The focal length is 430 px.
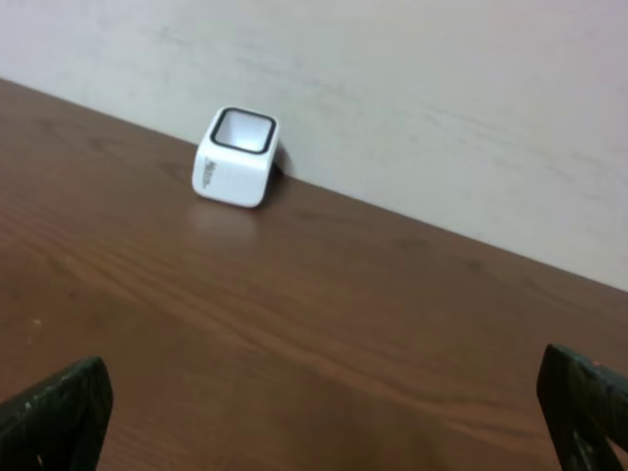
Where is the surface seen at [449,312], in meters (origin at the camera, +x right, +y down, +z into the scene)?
(0.140, 0.079, 0.437)

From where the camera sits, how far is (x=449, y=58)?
51.4cm

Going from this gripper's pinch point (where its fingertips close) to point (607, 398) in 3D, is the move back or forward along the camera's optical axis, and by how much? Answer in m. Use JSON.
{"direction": "back", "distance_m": 0.022}

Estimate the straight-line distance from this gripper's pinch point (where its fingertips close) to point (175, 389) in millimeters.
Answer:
222

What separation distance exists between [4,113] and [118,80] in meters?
0.159

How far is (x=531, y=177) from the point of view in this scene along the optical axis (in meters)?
0.546

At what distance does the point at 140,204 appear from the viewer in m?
0.469

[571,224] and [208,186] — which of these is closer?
[208,186]

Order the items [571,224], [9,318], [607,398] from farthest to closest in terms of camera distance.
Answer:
[571,224], [9,318], [607,398]

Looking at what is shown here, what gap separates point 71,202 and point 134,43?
30.5cm

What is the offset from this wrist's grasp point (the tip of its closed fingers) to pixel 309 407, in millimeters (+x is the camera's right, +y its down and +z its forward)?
(-4, 86, 203)

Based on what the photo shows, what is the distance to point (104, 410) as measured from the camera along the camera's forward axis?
0.298ft

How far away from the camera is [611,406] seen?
2.81 inches

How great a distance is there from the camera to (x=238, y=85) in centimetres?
60.0

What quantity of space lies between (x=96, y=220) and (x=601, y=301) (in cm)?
60.1

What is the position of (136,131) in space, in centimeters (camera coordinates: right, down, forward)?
(-26.8, -15.7, 64.0)

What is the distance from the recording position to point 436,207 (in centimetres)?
59.8

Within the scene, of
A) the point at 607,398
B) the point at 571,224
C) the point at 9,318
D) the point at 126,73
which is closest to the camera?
the point at 607,398

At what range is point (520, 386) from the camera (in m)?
0.366

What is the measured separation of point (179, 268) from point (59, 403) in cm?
32.3

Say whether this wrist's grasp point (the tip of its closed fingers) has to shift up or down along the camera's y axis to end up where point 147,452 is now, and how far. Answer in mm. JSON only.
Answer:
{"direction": "down", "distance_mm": 91}

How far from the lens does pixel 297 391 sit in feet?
1.004

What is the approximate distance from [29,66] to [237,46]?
371 mm

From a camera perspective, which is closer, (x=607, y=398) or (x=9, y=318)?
(x=607, y=398)

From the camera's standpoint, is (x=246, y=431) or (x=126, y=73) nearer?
(x=246, y=431)

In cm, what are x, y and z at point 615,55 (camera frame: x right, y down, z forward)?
(33.9, -20.2, 46.9)

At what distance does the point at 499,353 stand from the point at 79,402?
393 millimetres
